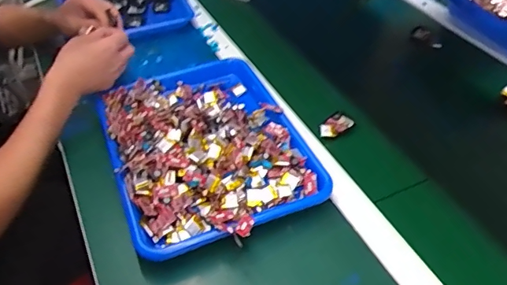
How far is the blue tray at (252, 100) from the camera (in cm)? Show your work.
Endpoints: (132, 245), (329, 174)
Actual span ≈ 29.0 cm
Span in the image = √((329 − 132)² + (245 − 174)²) = 209 px
Focal length ≈ 460 px
Depth = focal length × actual span / span in the image = 460 × 29.0 / 209 = 63.8 cm
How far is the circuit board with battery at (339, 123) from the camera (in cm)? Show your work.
Endpoints: (320, 136), (350, 117)
Actual span ≈ 5.3 cm
Span in the image = √((350 − 320)² + (136 − 117)²) = 36 px
Depth = focal length × actual span / span in the image = 460 × 5.3 / 36 = 67.7 cm
